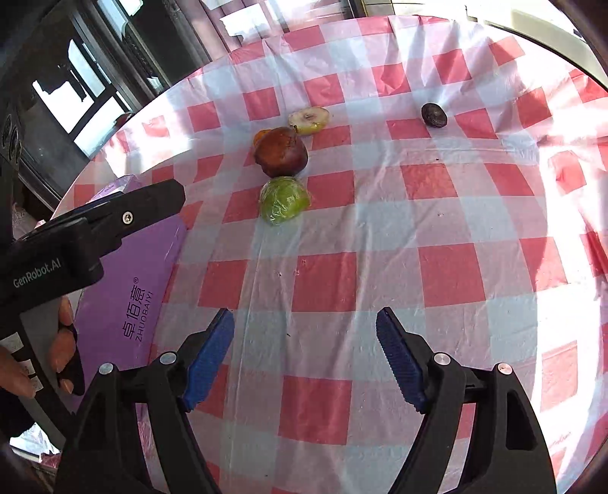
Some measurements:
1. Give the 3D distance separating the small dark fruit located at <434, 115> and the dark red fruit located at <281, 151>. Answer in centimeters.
22.0 centimetres.
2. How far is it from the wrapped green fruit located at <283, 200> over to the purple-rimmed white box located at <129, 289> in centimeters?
20.1 centimetres.
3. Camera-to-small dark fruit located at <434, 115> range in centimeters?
24.7 centimetres.
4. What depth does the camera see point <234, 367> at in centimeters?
19.1 centimetres.
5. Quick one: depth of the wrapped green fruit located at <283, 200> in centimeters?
23.7 centimetres.
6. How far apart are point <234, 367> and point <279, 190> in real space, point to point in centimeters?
18.2 centimetres.
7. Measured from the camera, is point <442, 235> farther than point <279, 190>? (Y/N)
N.
